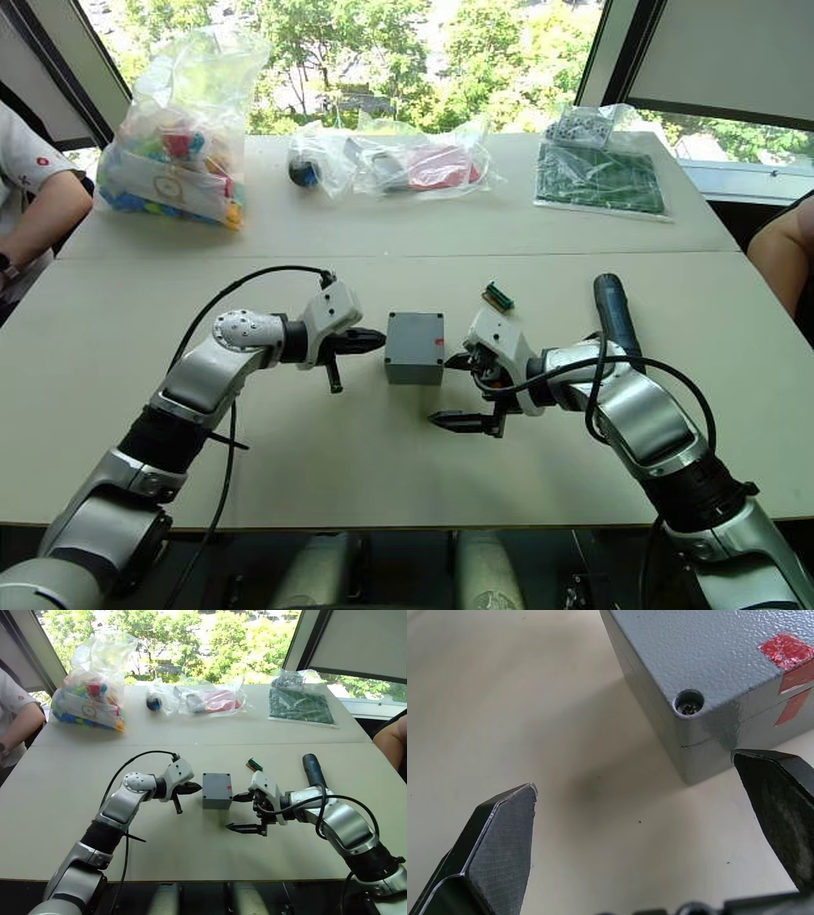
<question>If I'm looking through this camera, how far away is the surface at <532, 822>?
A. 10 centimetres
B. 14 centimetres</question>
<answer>A</answer>
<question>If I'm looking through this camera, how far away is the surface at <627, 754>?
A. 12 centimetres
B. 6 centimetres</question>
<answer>A</answer>
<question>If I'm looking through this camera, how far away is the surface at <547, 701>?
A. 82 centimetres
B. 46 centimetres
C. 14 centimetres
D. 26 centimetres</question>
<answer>C</answer>
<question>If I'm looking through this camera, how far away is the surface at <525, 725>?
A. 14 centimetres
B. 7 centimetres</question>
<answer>A</answer>
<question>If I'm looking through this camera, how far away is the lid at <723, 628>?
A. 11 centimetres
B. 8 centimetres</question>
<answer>B</answer>
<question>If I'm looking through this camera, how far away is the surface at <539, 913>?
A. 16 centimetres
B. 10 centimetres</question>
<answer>B</answer>
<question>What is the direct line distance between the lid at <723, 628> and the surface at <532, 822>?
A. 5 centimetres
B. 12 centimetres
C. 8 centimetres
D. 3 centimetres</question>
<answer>C</answer>
